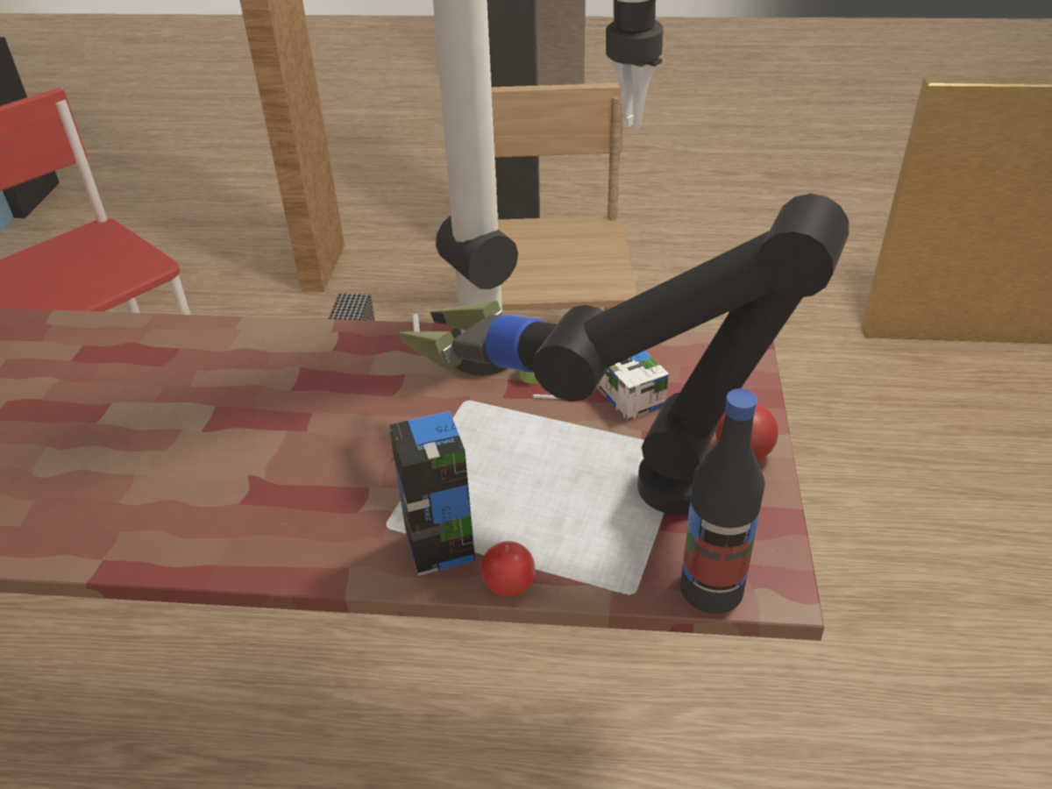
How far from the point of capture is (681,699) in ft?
6.77

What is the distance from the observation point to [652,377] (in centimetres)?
136.0

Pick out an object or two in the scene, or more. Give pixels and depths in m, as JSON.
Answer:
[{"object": "box", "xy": [434, 491], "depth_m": 1.094}]

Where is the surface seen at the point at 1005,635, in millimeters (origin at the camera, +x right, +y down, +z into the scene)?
(1089, 546, 2168)

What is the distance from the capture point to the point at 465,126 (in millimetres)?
1231

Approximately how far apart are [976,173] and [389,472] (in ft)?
6.79

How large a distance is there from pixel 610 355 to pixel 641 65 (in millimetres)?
524

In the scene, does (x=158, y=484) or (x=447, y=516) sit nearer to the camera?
(x=447, y=516)

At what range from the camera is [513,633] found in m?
2.21

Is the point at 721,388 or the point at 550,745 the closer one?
the point at 721,388

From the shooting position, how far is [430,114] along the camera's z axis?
14.393 feet

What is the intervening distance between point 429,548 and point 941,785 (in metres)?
1.35

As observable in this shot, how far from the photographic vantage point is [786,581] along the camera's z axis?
1.16 meters

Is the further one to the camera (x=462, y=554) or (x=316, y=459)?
(x=316, y=459)

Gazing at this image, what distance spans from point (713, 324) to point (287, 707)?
1.77 meters

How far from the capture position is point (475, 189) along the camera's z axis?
1.29 meters

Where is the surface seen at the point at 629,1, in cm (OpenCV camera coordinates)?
(13.9, -52.9, 128.5)

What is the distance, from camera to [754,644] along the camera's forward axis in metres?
2.17
